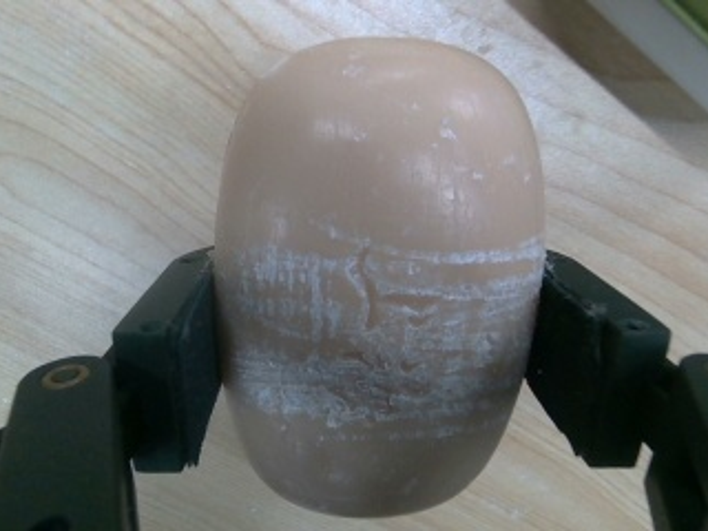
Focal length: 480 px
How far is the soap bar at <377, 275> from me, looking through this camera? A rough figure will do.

70 millimeters

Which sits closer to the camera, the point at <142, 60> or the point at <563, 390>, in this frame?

The point at <563, 390>

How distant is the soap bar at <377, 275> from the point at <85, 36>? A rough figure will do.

98 millimeters

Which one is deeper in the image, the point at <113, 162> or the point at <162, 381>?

The point at <113, 162>

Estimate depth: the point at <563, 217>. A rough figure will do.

141 millimeters

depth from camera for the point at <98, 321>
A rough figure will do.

137 millimeters

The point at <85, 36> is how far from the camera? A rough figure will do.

113 millimeters

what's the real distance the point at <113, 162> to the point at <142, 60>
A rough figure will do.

27 millimeters

